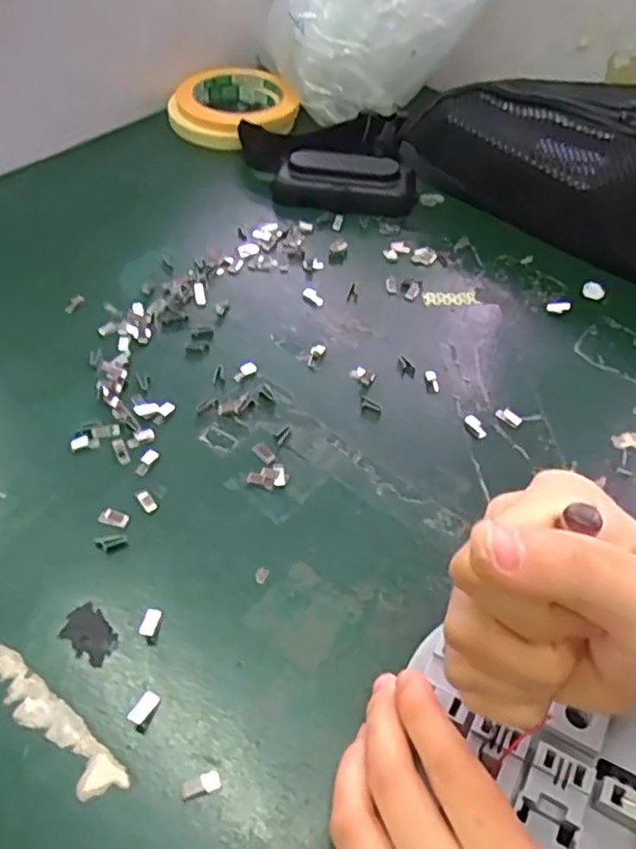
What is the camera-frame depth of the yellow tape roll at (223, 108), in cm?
59.9
